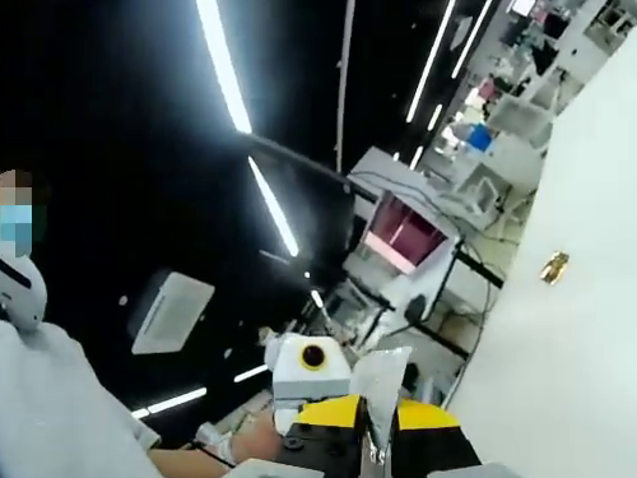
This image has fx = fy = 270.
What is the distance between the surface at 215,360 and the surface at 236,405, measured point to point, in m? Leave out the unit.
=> 1.55
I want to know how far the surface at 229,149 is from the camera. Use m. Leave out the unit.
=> 2.35
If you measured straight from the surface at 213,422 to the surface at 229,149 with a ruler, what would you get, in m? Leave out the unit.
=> 5.04
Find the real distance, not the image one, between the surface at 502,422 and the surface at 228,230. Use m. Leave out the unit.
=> 3.05
